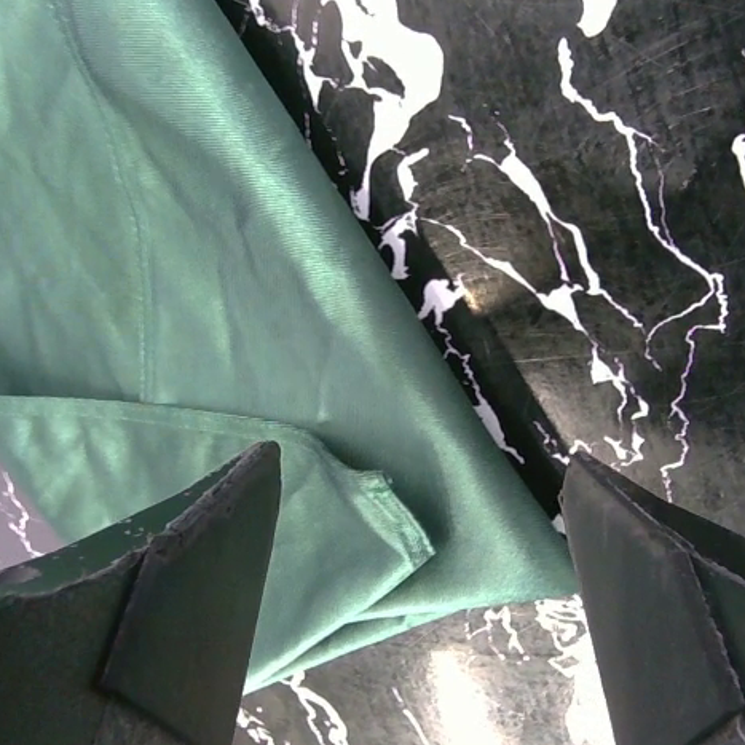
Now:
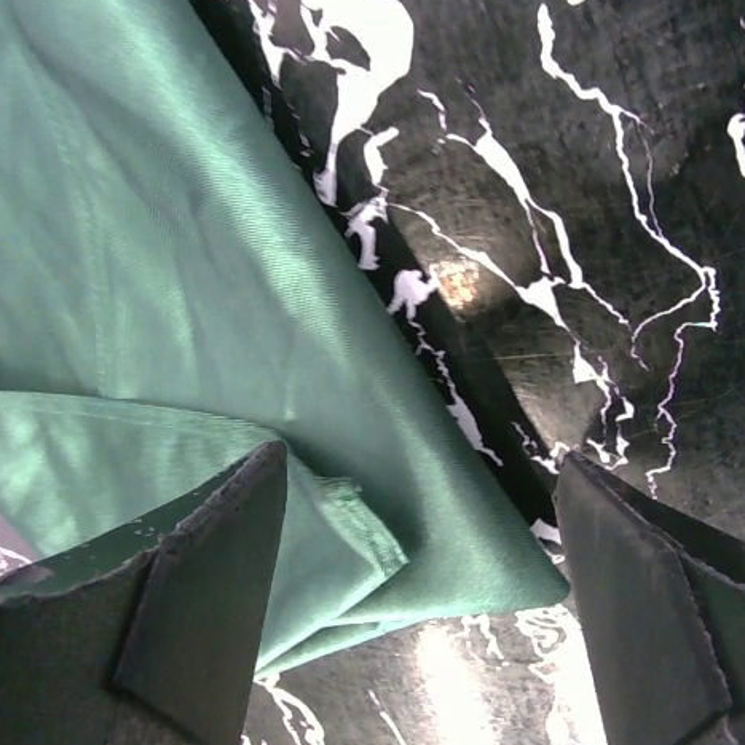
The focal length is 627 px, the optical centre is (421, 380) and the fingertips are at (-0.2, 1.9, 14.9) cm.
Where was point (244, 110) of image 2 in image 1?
[288, 133]
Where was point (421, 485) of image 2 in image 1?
[447, 479]
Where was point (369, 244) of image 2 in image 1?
[400, 256]
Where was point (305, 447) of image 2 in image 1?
[339, 446]
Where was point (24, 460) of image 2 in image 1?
[65, 463]
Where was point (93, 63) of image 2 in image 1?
[150, 91]
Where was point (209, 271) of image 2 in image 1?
[251, 282]
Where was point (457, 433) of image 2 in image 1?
[481, 431]
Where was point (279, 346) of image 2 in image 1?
[315, 351]
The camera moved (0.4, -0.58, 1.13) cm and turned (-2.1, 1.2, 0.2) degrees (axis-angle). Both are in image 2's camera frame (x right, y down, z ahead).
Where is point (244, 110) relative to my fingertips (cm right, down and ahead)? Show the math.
Match in image 1: (288, 133)
Lens distortion: small
Corrected for the turn = (288, 133) rotated by (2.1, -1.2, -0.2) degrees = (271, 105)
Shift in x = 271 − 244 = 27 px
Pixels from centre = 271 − 421 = -150 px
Depth = (focal length × move right − pixels from centre × move ahead) ÷ shift = (627 × 0.4 − (-150) × 1.13) ÷ 27 = (250.8 − (-169.5)) ÷ 27 = 420.3 ÷ 27 = 15.6 cm
Right of the camera = (x − centre x) × depth ÷ focal length = (244 − 421) × 15.6 ÷ 627 = -4.4 cm
Down from the camera = (y − centre y) × depth ÷ focal length = (110 − 380) × 15.6 ÷ 627 = -6.7 cm
Offset = (right, down, depth) − fingertips = (-4.4, -6.7, 15.6) − (-0.2, 1.9, 14.9) = (-4.2, -8.6, 0.7) cm
Between the fingers? no
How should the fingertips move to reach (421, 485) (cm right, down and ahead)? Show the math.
Match in image 1: (447, 479)
Lens distortion: small
Corrected for the turn = (447, 479) rotated by (2.1, -1.2, -0.2) degrees = (434, 455)
Shift in y = 455 − 485 = -30 px
Pixels from centre = 455 − 380 = 75 px
Depth = (focal length × move down − pixels from centre × move ahead) ÷ shift = (627 × (-0.58) − 75 × 1.13) ÷ (-30) = (-363.66 − 84.75) ÷ (-30) = -448.41 ÷ (-30) = 14.9 cm
Right of the camera = (x − centre x) × depth ÷ focal length = (421 − 421) × 14.9 ÷ 627 = 0.0 cm
Down from the camera = (y − centre y) × depth ÷ focal length = (485 − 380) × 14.9 ÷ 627 = 2.5 cm
Offset = (right, down, depth) − fingertips = (0.0, 2.5, 14.9) − (-0.2, 1.9, 14.9) = (0.2, 0.6, 0.0) cm
Between the fingers? yes
